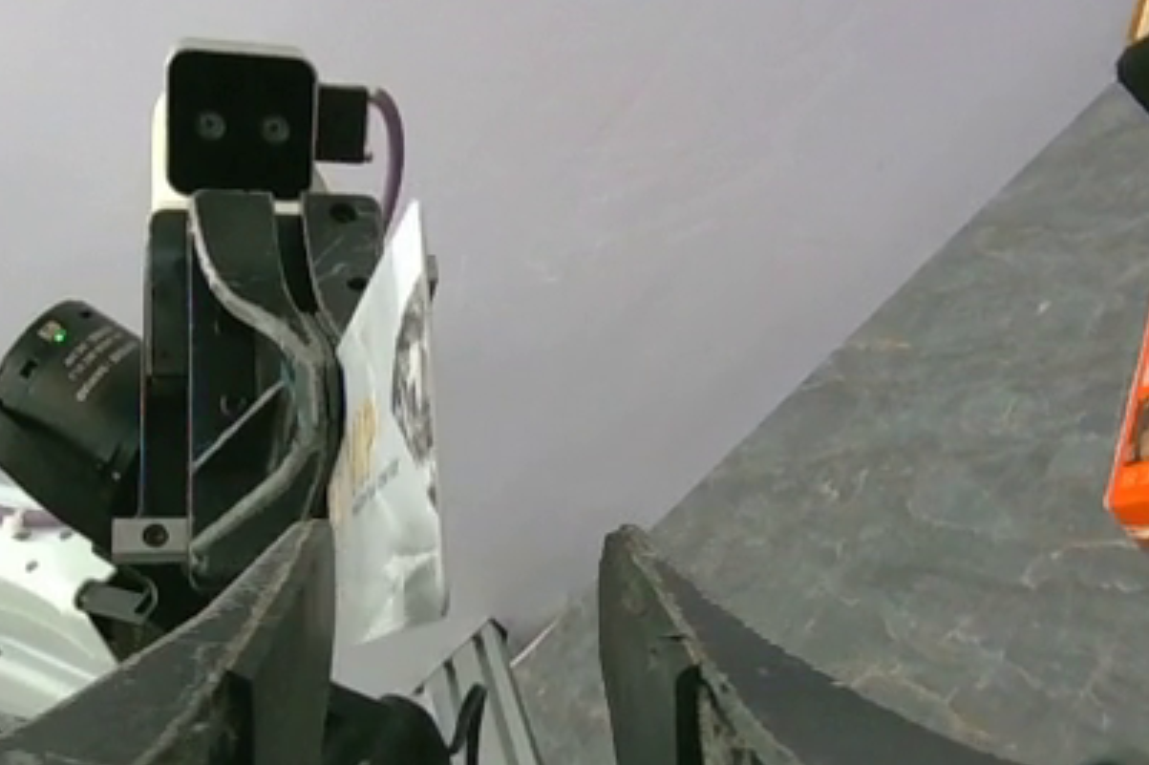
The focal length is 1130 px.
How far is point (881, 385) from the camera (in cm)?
66.9
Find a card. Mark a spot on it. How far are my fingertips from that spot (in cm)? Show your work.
Where the fingertips would meet: pixel (463, 552), depth ≈ 14.9 cm
Card: pixel (393, 445), depth ≈ 16.1 cm
Ahead = object depth - fingertip depth = 16.1 - 14.9 = 1.2 cm
Right of the fingertips ≈ -1.0 cm
Down from the fingertips ≈ -1.4 cm
Distance = √(ahead² + right² + down²) = √(1.2² + (-1.0)² + (-1.4)²) = 2.1 cm
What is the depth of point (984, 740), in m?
0.419
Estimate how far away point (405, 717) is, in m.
0.512
